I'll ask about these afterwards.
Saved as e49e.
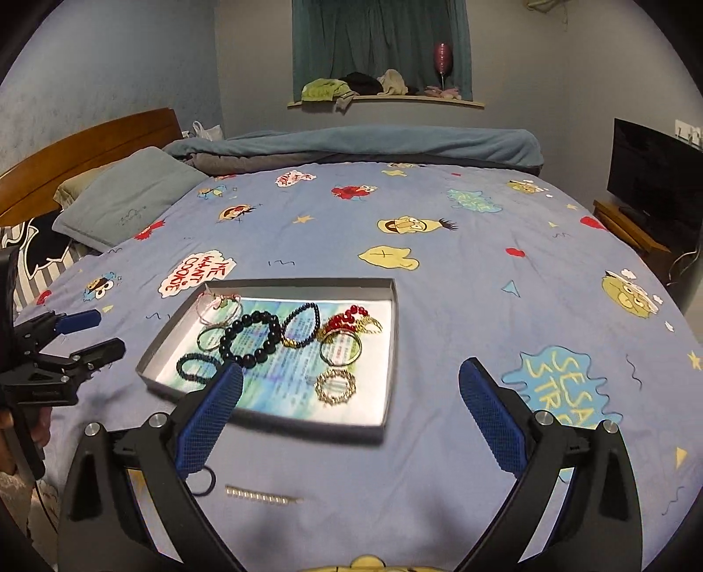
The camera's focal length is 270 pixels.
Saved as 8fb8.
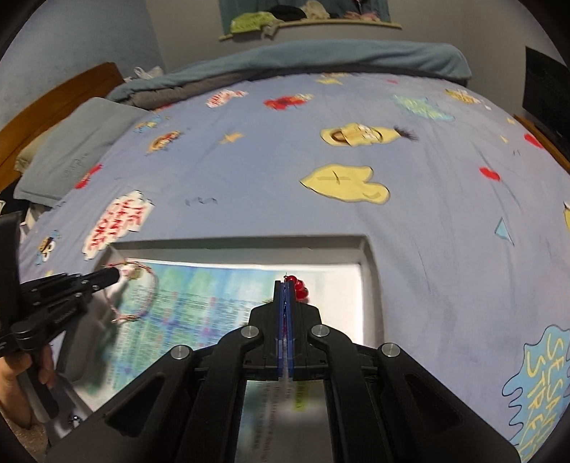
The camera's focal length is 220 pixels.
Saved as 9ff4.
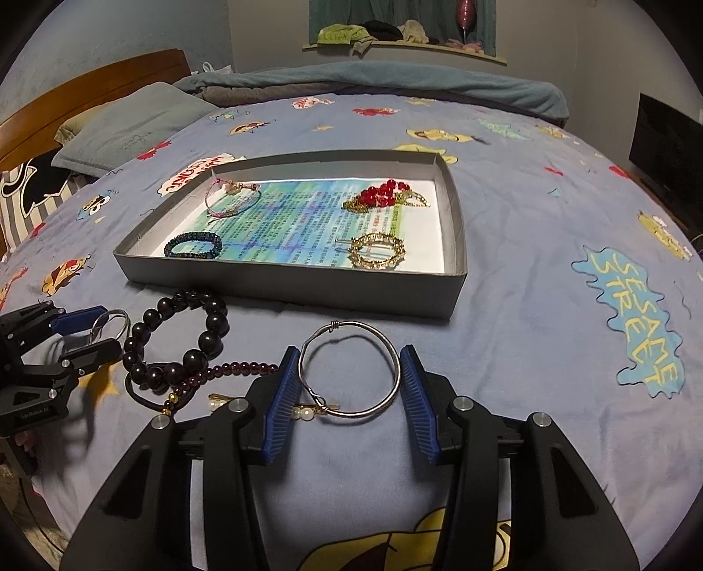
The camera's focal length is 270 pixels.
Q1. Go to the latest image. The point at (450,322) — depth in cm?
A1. 14.6 cm from the camera.

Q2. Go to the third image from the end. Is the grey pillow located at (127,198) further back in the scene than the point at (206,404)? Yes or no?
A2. Yes

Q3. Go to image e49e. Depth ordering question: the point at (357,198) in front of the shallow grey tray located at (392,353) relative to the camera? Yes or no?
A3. No

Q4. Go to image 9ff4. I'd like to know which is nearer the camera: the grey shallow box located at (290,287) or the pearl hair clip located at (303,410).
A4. The pearl hair clip is nearer the lens.

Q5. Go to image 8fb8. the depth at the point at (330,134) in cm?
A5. 33.5 cm.

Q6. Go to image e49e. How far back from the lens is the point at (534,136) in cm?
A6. Estimated at 82.6 cm.

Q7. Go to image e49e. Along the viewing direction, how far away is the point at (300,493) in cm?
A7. Close to 16.6 cm.

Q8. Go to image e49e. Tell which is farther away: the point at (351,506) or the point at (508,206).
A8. Looks like the point at (508,206).

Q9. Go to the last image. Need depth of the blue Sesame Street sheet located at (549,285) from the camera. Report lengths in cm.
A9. Close to 15.7 cm.

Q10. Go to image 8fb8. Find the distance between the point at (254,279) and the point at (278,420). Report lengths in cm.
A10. roughly 11.5 cm

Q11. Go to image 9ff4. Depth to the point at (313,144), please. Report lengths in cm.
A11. Depth: 41.2 cm.

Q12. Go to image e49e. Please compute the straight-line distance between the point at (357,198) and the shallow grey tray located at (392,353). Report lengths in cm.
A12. ~53.2 cm

